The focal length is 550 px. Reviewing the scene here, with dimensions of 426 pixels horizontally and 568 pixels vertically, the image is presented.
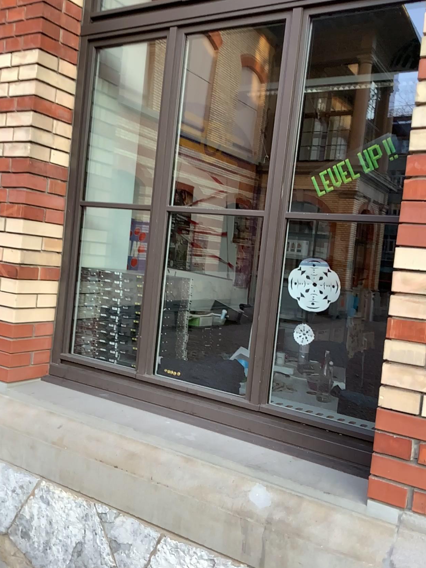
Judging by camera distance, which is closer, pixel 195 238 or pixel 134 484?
pixel 134 484

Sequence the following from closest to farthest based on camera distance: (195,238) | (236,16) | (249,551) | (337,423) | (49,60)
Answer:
(249,551)
(337,423)
(236,16)
(49,60)
(195,238)

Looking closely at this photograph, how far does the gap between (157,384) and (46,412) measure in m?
0.49

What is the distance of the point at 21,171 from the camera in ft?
8.47

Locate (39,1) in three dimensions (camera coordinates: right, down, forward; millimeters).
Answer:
(-815, -1322, 2556)

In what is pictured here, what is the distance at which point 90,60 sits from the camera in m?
2.64

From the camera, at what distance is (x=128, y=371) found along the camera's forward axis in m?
2.54

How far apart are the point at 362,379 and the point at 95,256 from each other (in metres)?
1.70

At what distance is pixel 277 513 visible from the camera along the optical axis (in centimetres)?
174

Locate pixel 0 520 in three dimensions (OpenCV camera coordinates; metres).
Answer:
(-0.94, 1.04, 2.42)

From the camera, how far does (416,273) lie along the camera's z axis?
160cm

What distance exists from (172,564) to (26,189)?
174cm

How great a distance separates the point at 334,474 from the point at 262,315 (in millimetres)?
637

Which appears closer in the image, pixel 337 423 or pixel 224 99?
pixel 337 423

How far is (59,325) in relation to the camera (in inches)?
108

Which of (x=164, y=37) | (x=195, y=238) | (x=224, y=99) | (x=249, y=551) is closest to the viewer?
(x=249, y=551)

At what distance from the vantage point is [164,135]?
238 centimetres

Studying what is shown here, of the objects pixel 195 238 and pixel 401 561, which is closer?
pixel 401 561

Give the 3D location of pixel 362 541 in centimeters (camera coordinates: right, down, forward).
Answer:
(44, 76, 161)

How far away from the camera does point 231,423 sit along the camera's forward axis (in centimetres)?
217

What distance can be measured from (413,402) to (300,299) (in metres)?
0.67

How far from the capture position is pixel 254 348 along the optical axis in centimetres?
216

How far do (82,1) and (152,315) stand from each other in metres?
1.51
